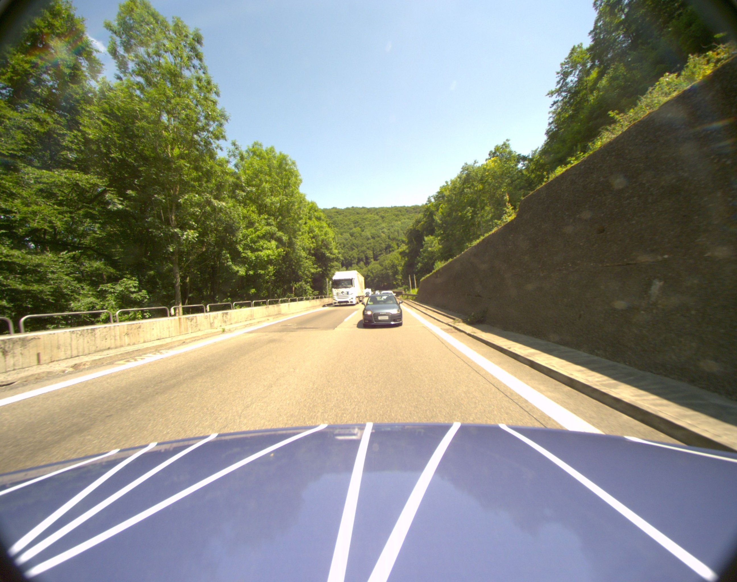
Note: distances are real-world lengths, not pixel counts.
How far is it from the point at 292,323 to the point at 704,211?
47.8 feet

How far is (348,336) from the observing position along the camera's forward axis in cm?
955

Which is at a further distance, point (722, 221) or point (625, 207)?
point (625, 207)

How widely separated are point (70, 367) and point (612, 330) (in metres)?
11.3

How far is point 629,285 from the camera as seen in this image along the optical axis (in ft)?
14.5

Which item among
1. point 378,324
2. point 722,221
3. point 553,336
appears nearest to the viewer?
point 722,221

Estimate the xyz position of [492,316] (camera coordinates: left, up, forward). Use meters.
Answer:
(-4.28, -0.79, 9.03)

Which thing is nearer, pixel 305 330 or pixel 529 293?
pixel 529 293

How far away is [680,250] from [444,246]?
56.9m

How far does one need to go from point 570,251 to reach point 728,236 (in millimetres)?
2819

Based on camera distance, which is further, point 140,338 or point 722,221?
point 140,338

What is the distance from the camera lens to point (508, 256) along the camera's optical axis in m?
9.14

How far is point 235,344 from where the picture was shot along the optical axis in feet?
29.6

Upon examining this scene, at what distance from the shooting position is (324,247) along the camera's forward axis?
4494cm

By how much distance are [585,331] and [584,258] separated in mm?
1631

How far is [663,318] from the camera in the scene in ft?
12.4

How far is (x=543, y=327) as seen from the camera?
20.6 ft

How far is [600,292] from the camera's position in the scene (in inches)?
194

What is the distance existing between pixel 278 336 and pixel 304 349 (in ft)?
10.3

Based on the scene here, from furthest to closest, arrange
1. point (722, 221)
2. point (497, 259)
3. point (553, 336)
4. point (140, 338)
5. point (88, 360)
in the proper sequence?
point (497, 259)
point (140, 338)
point (88, 360)
point (553, 336)
point (722, 221)

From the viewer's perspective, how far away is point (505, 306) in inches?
330

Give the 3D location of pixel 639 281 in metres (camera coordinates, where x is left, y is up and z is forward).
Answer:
(-4.43, 0.20, 4.26)

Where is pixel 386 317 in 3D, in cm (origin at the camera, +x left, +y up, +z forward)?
(-73, -102, 1144)
